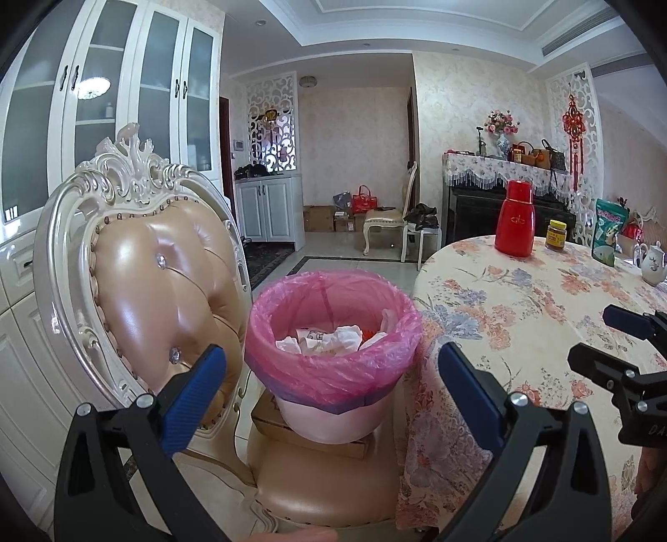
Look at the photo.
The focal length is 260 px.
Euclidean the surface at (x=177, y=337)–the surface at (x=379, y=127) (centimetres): 412.0
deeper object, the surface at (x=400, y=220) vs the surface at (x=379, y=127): surface at (x=379, y=127)
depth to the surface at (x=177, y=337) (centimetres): 29.5
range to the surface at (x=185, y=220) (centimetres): 38.8
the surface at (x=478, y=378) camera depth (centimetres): 7.9
